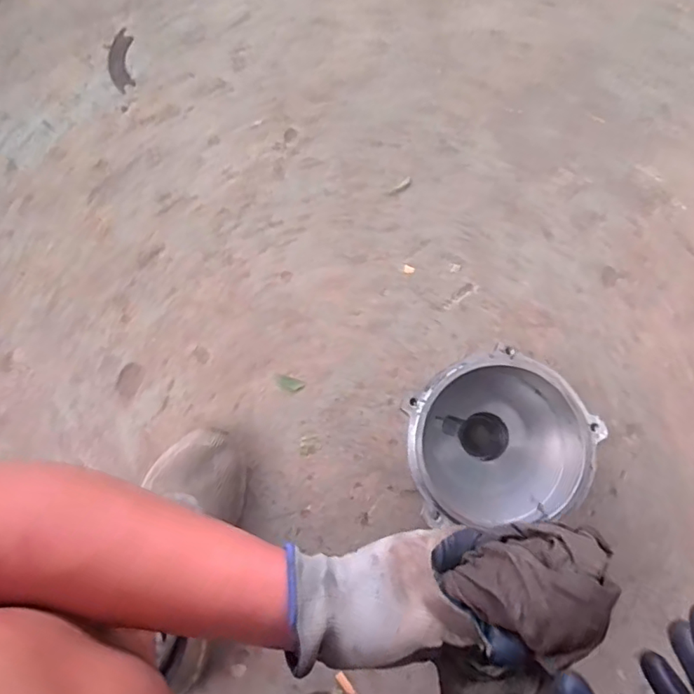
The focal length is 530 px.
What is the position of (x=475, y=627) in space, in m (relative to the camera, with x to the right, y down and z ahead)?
(0.082, 0.179, 0.339)

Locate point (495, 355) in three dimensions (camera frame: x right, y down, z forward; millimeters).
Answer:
(164, 9, 584)

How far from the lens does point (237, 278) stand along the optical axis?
28.10 inches

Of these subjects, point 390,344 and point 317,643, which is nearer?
point 317,643

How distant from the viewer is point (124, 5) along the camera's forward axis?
0.782 m

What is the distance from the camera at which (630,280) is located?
71.8cm

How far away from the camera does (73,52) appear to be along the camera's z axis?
75.7cm

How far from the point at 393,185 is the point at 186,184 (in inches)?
11.34

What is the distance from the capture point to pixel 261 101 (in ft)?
2.471

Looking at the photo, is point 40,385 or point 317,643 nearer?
point 317,643

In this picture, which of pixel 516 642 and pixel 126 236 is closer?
pixel 516 642

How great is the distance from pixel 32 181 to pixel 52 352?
0.805ft

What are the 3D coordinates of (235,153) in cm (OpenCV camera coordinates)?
(-15.6, -27.1, 74.4)

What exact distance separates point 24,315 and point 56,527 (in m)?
0.486

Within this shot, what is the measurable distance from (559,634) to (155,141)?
74.5 centimetres

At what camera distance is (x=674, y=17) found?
2.603 feet

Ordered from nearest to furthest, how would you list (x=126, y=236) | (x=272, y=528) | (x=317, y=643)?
(x=317, y=643), (x=272, y=528), (x=126, y=236)

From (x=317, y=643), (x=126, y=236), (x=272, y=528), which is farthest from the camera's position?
(x=126, y=236)

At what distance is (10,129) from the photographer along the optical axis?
0.737 m

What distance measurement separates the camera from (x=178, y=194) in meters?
0.731

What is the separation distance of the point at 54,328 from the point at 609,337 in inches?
28.70

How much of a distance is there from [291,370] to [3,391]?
37.1 cm

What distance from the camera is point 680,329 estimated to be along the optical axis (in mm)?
703
